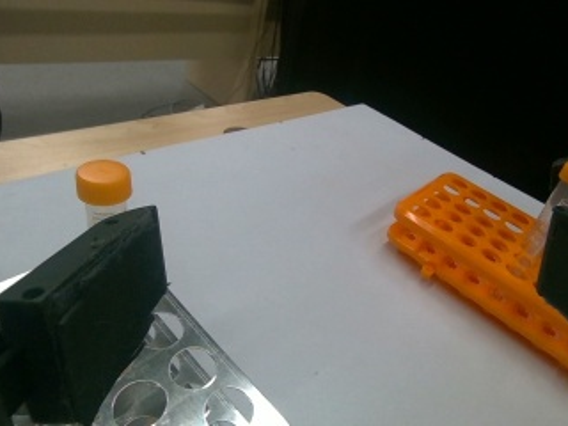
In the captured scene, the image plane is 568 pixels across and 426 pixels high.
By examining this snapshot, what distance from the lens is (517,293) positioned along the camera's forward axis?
0.281 m

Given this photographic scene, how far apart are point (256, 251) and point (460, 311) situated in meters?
0.180

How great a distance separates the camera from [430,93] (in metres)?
1.185

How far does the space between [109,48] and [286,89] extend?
26.40 inches

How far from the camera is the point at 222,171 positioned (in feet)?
1.360

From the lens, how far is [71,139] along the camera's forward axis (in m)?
0.443

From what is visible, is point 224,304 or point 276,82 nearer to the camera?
point 224,304

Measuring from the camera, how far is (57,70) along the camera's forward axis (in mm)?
2081

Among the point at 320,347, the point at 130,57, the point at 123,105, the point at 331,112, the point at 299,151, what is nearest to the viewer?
the point at 320,347

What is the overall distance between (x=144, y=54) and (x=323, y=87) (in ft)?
2.369

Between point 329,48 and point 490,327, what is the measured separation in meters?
1.338

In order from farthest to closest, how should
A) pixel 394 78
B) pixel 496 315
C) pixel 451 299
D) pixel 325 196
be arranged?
pixel 394 78 → pixel 325 196 → pixel 451 299 → pixel 496 315

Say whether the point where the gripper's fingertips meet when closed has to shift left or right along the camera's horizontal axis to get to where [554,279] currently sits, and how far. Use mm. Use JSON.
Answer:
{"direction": "right", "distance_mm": 45}

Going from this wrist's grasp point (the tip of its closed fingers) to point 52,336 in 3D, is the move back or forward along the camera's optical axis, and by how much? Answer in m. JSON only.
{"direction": "back", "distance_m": 0.052}

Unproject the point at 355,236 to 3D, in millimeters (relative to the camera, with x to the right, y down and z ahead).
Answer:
(70, 23, 368)

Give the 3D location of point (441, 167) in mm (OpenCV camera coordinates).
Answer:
(217, -63, 518)

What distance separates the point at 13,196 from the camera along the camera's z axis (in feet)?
1.069

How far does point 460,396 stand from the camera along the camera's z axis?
254mm

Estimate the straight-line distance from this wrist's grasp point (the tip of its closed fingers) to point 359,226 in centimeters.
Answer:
27.9

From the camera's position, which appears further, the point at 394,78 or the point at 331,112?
the point at 394,78

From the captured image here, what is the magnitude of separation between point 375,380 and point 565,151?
97.3cm

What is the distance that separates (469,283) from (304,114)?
1.308 ft

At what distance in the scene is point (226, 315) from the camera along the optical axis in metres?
0.272

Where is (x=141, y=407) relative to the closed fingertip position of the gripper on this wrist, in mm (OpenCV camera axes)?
(-70, 70, 35)

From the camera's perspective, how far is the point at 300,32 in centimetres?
141.1

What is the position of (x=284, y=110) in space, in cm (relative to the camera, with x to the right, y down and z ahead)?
(0.3, -16.3, 61.8)

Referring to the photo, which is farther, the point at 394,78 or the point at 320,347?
the point at 394,78
